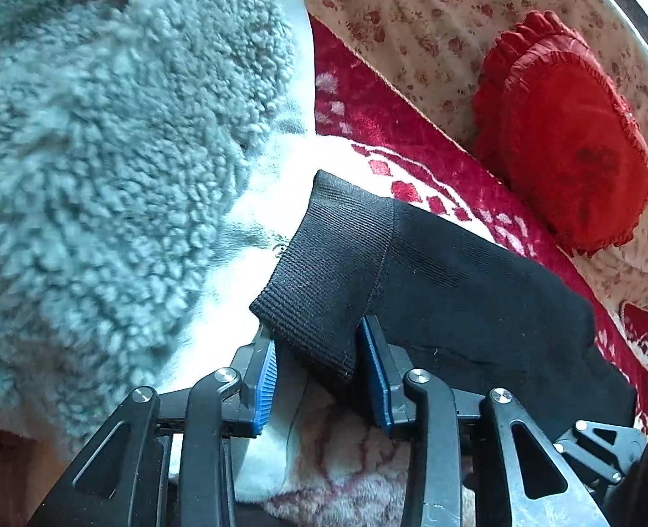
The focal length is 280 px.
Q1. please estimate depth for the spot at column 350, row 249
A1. 0.140m

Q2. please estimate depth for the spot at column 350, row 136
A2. 0.251m

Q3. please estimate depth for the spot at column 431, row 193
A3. 0.238m

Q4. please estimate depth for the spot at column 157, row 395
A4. 0.067m

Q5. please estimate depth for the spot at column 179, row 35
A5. 0.088m

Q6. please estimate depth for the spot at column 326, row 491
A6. 0.122m

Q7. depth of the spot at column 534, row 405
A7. 0.141m

